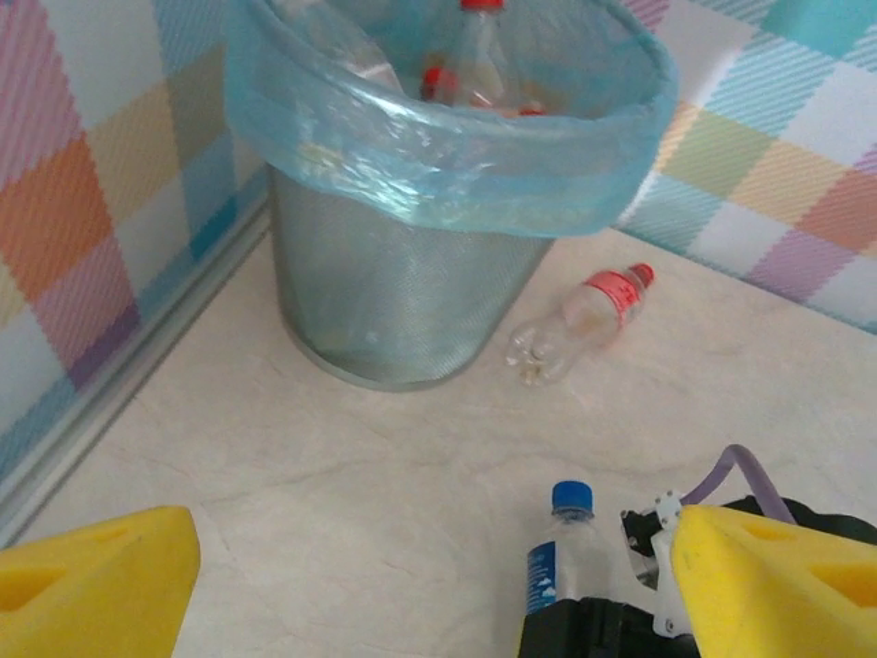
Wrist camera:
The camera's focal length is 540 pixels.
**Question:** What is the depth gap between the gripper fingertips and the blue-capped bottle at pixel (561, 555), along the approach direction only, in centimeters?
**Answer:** 18.3

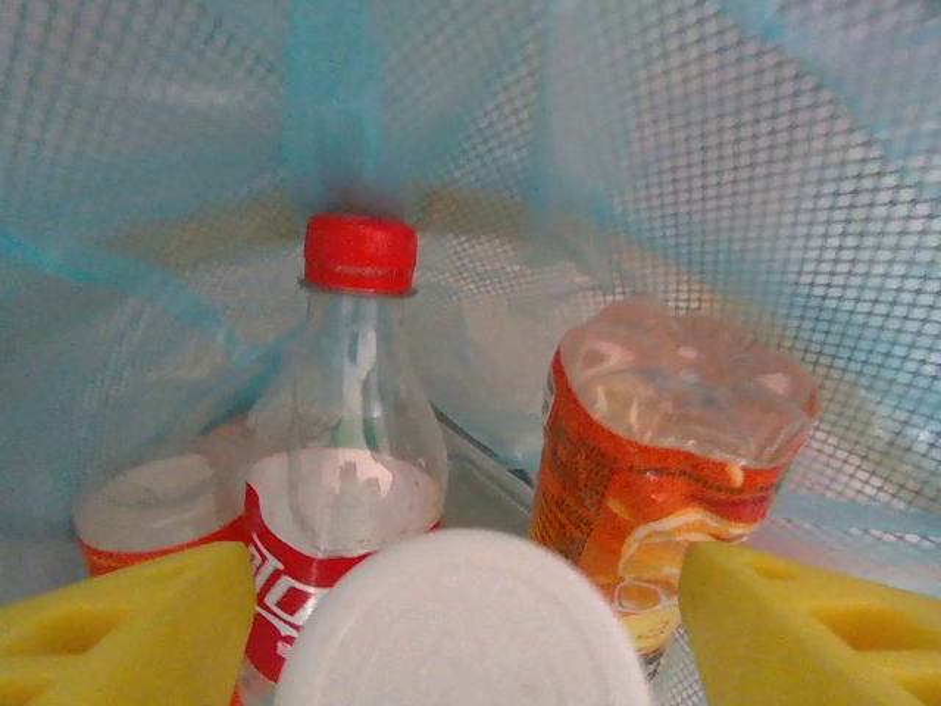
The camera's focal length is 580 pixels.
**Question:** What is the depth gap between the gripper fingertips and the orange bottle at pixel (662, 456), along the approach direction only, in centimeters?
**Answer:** 3.6

